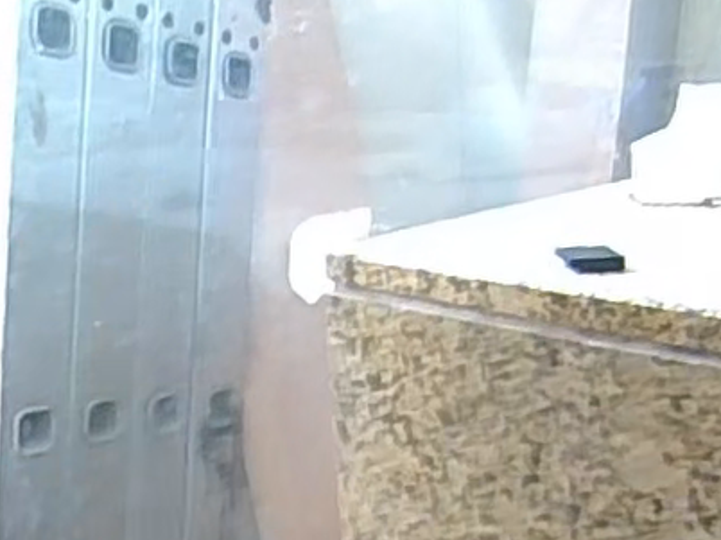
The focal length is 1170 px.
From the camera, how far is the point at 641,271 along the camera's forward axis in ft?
1.701

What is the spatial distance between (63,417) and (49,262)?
0.114 m

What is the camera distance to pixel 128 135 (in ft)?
2.938

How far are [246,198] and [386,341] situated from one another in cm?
43.7

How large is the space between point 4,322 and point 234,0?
0.331 metres

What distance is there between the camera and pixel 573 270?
20.66 inches

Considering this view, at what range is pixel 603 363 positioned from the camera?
494 mm

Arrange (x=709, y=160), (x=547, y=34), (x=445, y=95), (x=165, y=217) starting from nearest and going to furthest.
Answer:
1. (x=709, y=160)
2. (x=165, y=217)
3. (x=547, y=34)
4. (x=445, y=95)

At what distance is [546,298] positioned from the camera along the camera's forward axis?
51.1 cm

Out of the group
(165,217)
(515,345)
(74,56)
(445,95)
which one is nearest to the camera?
(515,345)

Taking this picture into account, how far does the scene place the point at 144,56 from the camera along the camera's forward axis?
90.5 centimetres

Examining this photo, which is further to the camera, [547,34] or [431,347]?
[547,34]

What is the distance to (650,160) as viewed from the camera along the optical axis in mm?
767

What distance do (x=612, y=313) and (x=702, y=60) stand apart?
58.4cm

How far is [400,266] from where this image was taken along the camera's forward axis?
1.901 feet

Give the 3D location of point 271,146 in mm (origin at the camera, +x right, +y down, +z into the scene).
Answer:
(-87, -123, 1192)

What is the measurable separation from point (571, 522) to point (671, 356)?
0.101 meters

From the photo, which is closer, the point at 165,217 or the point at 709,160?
the point at 709,160

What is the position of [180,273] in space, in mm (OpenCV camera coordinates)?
(-141, 4, 950)

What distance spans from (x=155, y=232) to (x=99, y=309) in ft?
0.251

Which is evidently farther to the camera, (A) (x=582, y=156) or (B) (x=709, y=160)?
(A) (x=582, y=156)

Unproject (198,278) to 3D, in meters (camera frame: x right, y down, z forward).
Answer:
(-0.129, 0.008, 0.964)

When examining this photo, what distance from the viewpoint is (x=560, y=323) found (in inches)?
20.00
